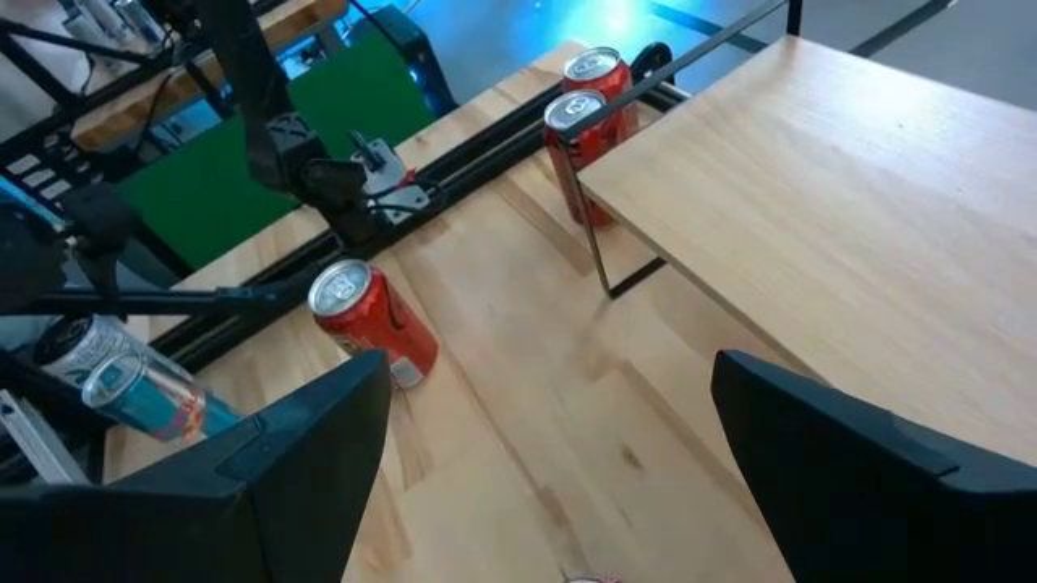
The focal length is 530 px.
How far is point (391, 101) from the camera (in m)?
1.53
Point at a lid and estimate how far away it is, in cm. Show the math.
Location: (341, 285)
Edge pixels: (314, 312), (365, 262)
Apparent span = √((365 - 314)² + (312 - 262)²) = 71 px
Physical span ≈ 5.5 cm
Distance from the camera = focal length · physical span / apparent span = 530 · 5.5 / 71 = 41.1 cm
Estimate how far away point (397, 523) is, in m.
0.41
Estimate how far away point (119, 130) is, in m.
1.37
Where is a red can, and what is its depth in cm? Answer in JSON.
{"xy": [595, 72], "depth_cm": 48.5}
